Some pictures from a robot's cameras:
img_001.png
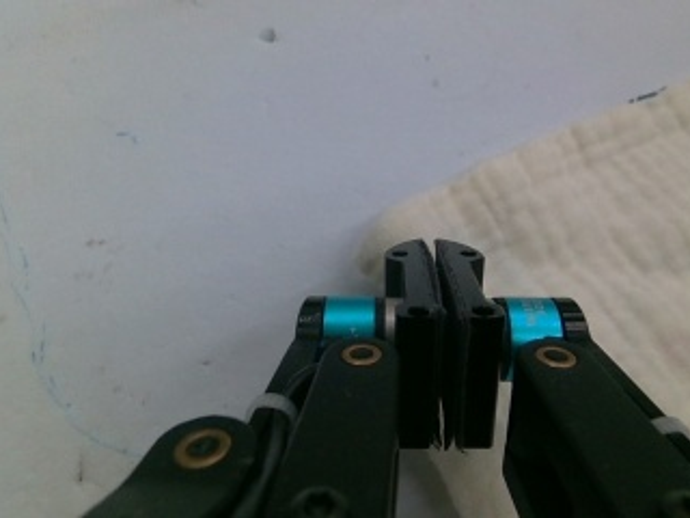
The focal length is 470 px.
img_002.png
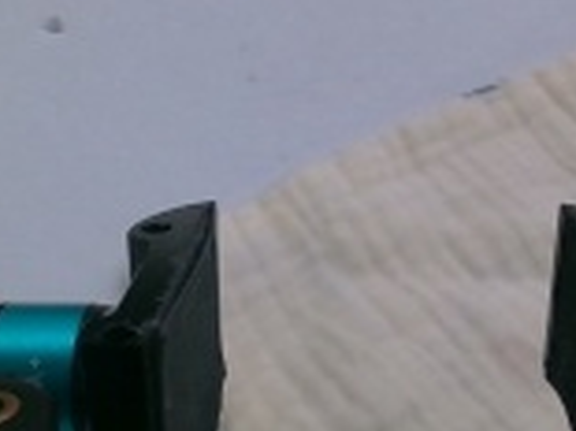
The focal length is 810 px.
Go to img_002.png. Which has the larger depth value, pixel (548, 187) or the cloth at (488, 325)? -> It would be pixel (548, 187).
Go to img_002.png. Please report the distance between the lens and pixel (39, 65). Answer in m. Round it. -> Its depth is about 0.23 m.
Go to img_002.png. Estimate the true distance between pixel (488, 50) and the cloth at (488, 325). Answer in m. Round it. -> My estimate is 0.10 m.
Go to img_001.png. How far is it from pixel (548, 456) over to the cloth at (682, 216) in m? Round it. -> Around 0.11 m.
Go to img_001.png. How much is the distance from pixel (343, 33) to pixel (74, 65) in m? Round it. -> My estimate is 0.09 m.
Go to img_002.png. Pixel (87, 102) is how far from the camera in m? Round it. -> Depth: 0.22 m.
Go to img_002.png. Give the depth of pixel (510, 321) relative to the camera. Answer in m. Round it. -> 0.20 m, roughly.
